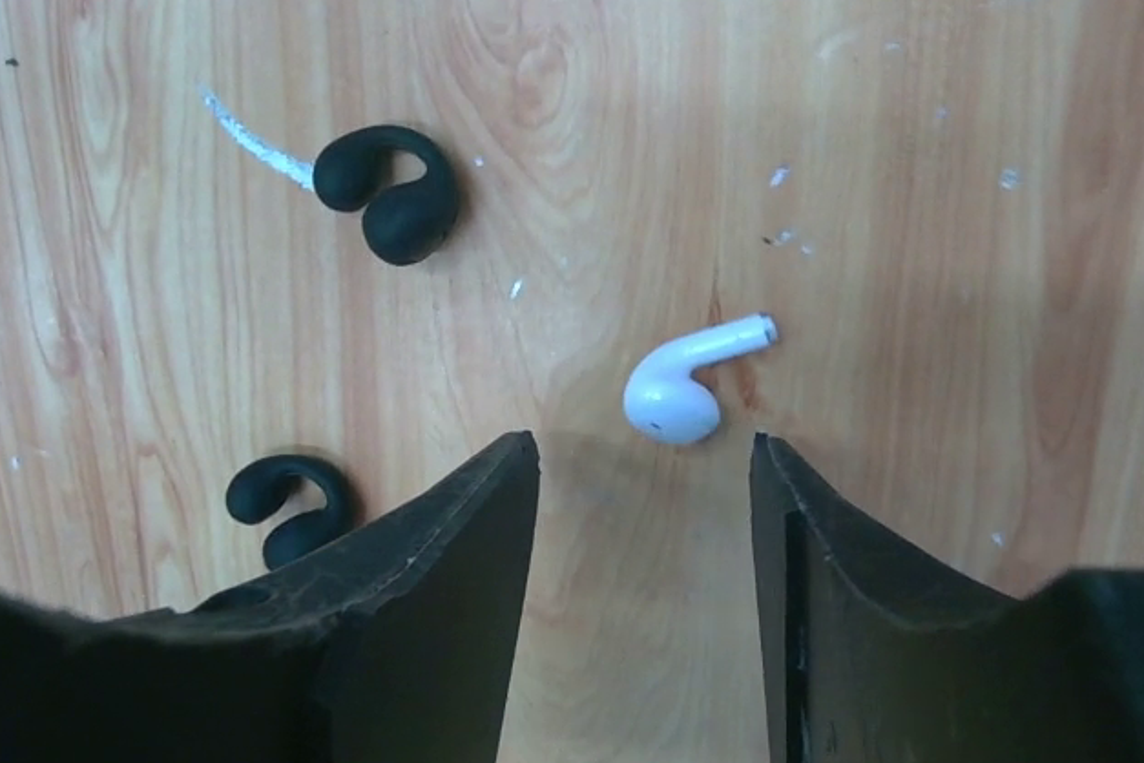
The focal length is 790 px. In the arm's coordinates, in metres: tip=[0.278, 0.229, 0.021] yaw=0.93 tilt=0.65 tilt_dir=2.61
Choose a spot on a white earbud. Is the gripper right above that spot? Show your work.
White earbud: at (670, 404)
Spot straight below the gripper: (640, 440)
Error right in the image ≈ 0.007 m
Error up in the image ≈ 0.009 m
Image right, in the arm's axes = (cos(yaw), sin(yaw)) = (cos(0.93), sin(0.93)) = (0.598, 0.802)
Image up, in the arm's axes = (-sin(yaw), cos(yaw)) = (-0.802, 0.598)
Move = error right × image right + error up × image up = 0.007 × (0.598, 0.802) + 0.009 × (-0.802, 0.598) = (-0.003, 0.011) m
Target = tip + move = (0.278, 0.229) + (-0.003, 0.011) = (0.275, 0.240) m
Distance to move = √((-0.003)² + 0.011²) = 0.011 m
Lined up (within 0.02 m)? 0.011 < 0.02, so yes
